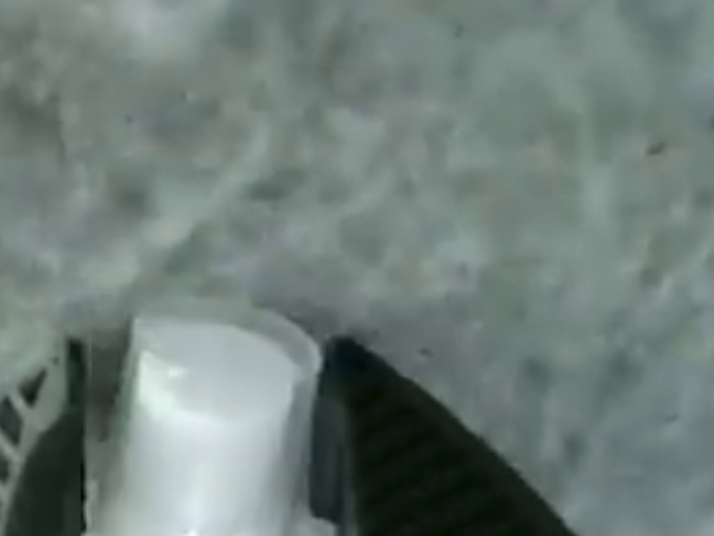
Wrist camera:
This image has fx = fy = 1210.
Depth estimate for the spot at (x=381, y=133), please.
about 0.103 meters
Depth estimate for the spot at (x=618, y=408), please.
about 0.120 meters
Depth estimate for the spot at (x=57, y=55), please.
about 0.095 meters
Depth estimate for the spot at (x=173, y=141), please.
about 0.100 meters
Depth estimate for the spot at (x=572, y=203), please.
about 0.109 meters
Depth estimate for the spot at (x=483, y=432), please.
about 0.119 meters
